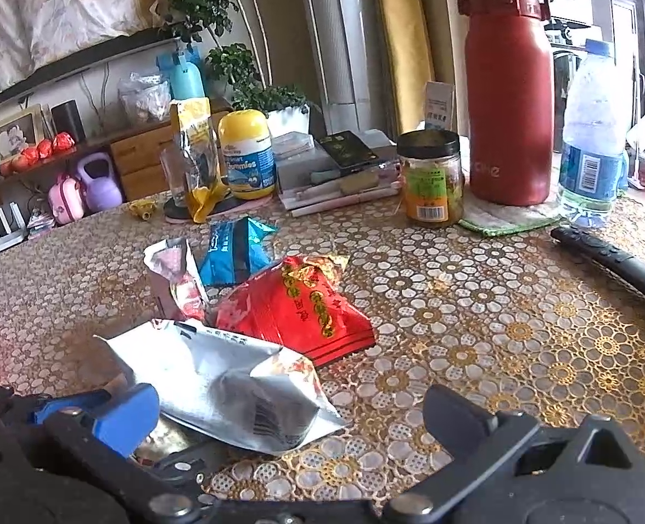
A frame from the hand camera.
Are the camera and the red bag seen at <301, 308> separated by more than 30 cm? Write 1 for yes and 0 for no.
0
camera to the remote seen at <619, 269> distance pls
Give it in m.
Roughly 0.273 m from the viewpoint.
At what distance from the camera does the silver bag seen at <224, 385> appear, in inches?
I'd estimate 7.7 in.
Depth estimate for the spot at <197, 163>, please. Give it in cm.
That's 47.2 cm.
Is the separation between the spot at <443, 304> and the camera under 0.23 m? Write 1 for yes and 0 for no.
0
